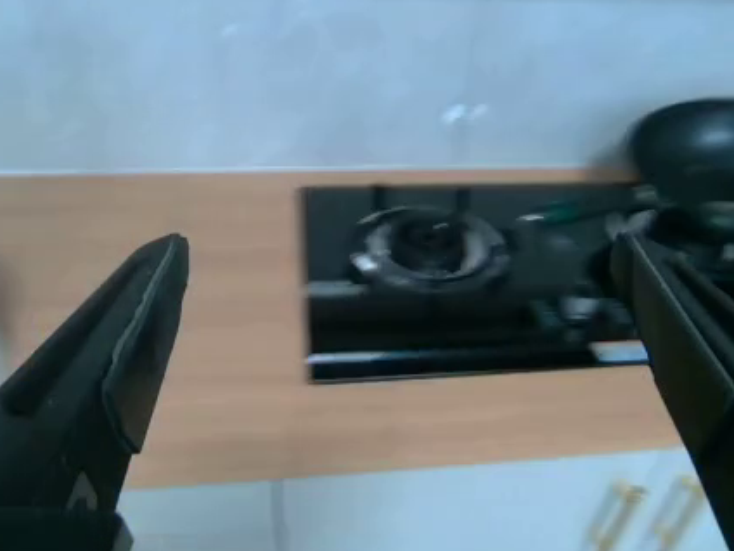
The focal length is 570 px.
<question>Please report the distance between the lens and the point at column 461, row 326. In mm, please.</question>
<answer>I'd say 681 mm.</answer>
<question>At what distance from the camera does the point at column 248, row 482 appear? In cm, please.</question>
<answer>Depth: 50.3 cm.</answer>
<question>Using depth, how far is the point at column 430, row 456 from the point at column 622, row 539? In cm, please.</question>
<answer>Around 36.7 cm, point to point.</answer>
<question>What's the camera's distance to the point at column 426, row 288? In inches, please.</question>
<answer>Depth: 28.8 in.</answer>
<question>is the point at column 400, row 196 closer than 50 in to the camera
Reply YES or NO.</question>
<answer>YES</answer>
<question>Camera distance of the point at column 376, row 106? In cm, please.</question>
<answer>About 94.1 cm from the camera.</answer>
